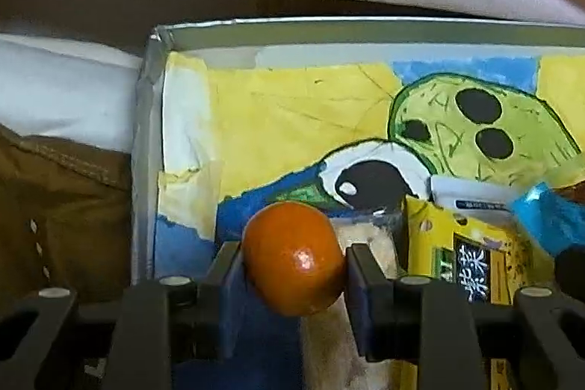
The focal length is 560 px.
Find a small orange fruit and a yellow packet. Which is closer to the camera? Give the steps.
Small orange fruit: pixel (293, 269), depth ≈ 13.5 cm
Yellow packet: pixel (462, 262), depth ≈ 17.6 cm
Comparison: 13.5 < 17.6
Closer to the camera: small orange fruit
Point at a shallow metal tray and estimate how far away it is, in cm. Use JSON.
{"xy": [424, 34], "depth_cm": 27.6}
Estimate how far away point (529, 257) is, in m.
0.184
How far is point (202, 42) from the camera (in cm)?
25.5
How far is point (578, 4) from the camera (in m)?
0.278
